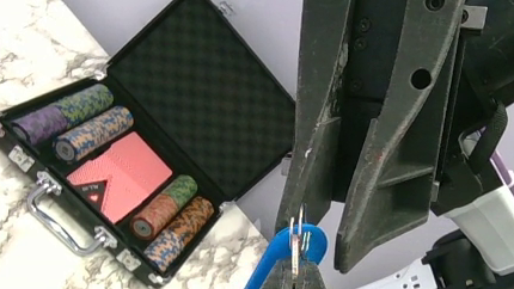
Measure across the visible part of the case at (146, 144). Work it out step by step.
Real size ≈ 40.1 cm
Edges: (47, 226), (254, 56)
Size in the image = √((254 - 47)² + (226 - 56)²) = 268 px
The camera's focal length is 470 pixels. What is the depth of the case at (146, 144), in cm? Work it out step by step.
Depth = focal length × real size / size in the image = 470 × 40.1 / 268 = 70.3 cm
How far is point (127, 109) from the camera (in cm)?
73.9
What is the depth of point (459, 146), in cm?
30.8
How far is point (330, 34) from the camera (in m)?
0.191
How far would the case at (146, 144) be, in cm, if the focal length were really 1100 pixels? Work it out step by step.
Depth = focal length × real size / size in the image = 1100 × 40.1 / 268 = 164.6 cm
